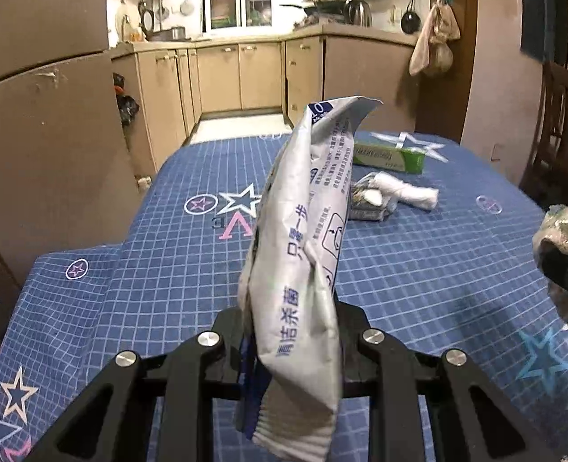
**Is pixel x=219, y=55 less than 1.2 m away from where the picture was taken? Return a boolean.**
False

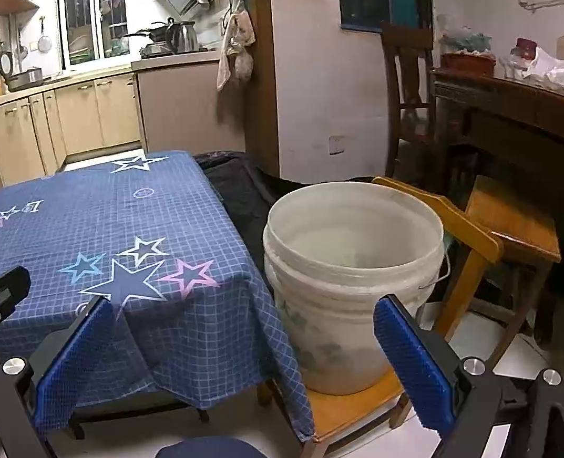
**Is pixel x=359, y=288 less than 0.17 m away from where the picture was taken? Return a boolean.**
False

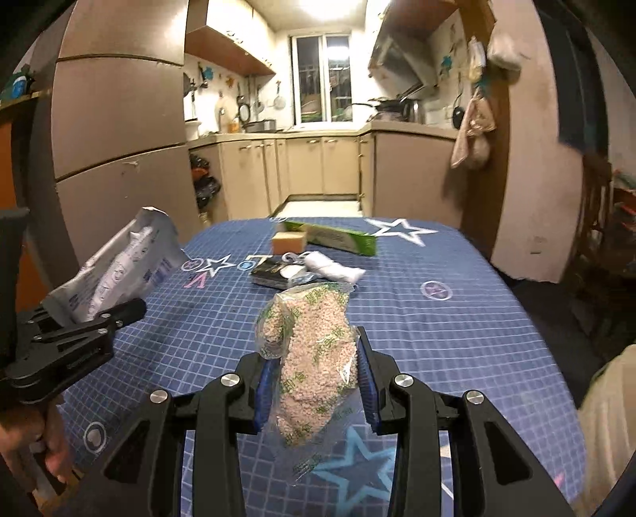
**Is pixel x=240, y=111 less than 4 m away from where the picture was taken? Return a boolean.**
True

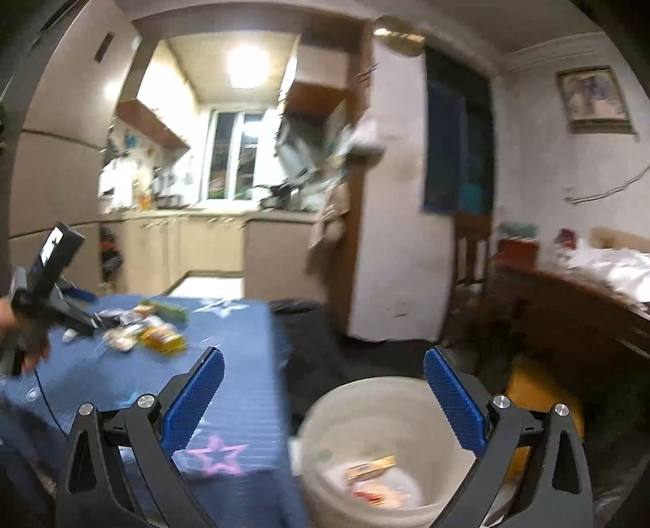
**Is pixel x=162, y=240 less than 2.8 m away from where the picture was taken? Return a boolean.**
True

